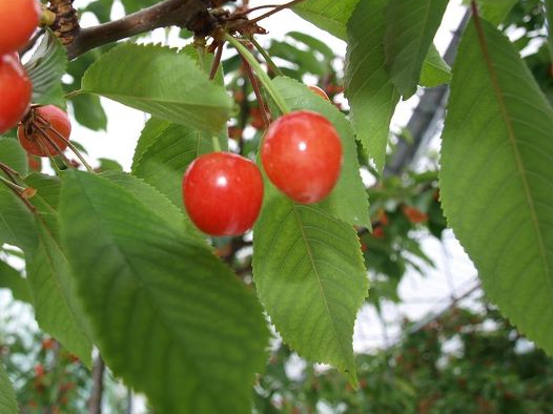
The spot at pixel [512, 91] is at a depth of 0.270m.
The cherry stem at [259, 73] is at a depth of 0.263m.
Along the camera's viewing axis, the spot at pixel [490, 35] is 0.273m out.
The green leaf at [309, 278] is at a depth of 0.310m.
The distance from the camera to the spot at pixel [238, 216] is 0.244m.
